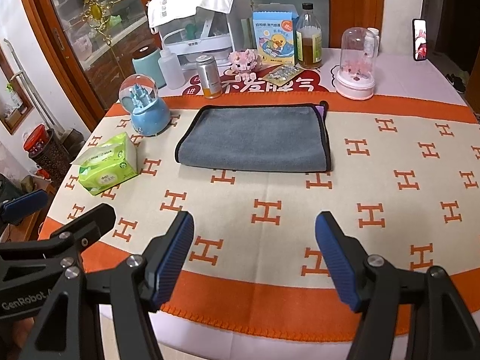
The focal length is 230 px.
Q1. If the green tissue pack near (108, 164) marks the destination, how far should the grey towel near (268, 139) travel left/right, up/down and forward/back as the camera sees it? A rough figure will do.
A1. 33cm to the left, 5cm down, 5cm back

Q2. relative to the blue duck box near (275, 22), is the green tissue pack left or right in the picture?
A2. left

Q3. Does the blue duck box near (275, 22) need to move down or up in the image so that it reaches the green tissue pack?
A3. down

